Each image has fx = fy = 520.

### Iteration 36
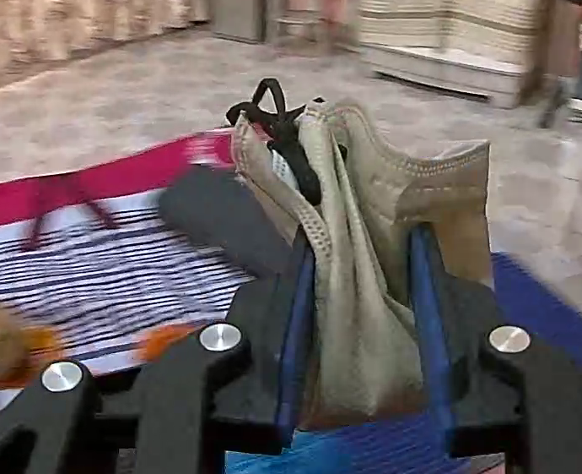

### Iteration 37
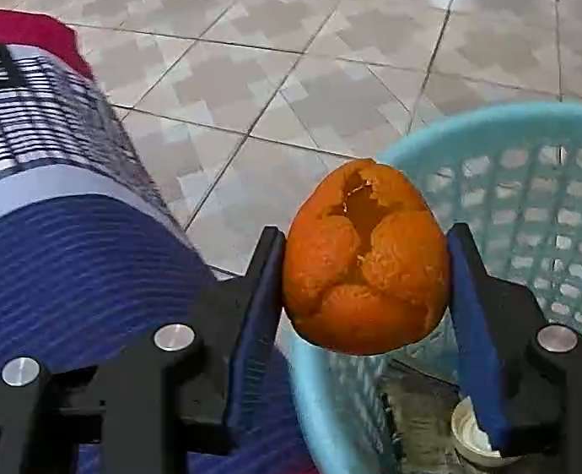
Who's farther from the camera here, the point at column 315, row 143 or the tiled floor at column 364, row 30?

The tiled floor at column 364, row 30

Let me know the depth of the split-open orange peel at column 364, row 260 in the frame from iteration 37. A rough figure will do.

10 centimetres

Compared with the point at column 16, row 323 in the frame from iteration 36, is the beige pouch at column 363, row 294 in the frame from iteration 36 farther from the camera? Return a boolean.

False

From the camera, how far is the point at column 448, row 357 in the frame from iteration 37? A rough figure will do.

40 centimetres

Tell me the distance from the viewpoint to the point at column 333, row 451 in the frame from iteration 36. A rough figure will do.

25 centimetres

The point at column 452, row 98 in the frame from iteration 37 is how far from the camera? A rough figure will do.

103 centimetres

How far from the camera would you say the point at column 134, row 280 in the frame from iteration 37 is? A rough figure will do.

22 centimetres

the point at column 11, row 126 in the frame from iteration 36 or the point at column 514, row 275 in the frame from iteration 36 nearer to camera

The point at column 514, row 275 in the frame from iteration 36

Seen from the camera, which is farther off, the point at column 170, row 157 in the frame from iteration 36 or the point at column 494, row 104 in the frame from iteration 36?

The point at column 494, row 104 in the frame from iteration 36

